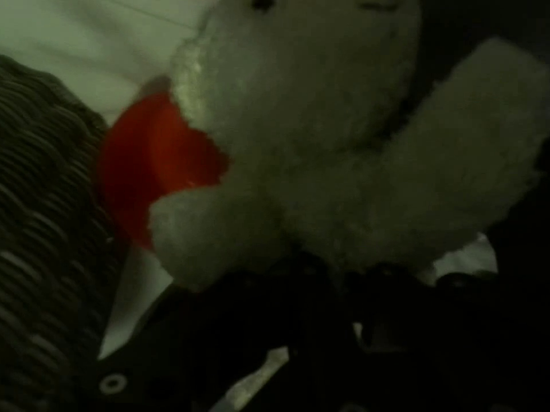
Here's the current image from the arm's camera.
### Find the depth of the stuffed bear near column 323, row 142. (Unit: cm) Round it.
13

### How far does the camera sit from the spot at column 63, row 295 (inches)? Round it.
7

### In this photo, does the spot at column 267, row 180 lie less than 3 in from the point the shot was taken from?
no

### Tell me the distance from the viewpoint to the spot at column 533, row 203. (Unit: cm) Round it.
22

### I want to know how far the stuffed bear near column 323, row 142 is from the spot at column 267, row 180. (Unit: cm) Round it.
2

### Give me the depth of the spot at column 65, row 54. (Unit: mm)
241

